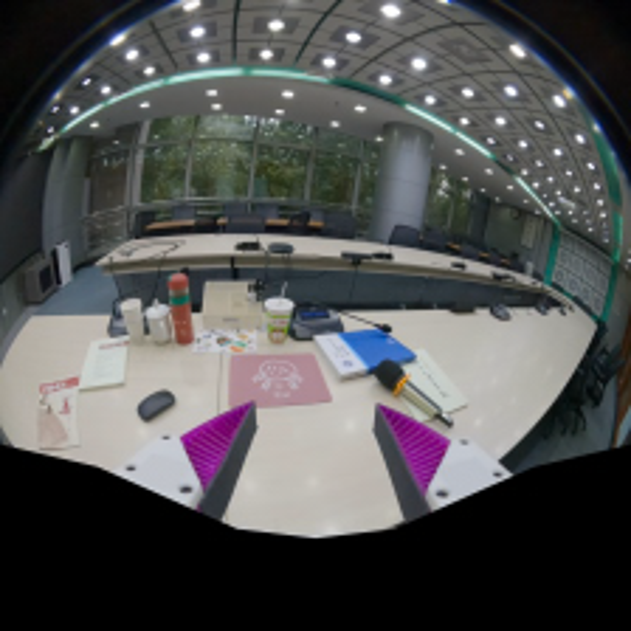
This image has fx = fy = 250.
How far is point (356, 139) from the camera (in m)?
4.888
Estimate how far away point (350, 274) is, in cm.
237.0
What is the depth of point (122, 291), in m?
1.776
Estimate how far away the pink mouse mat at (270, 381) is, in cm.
68.0
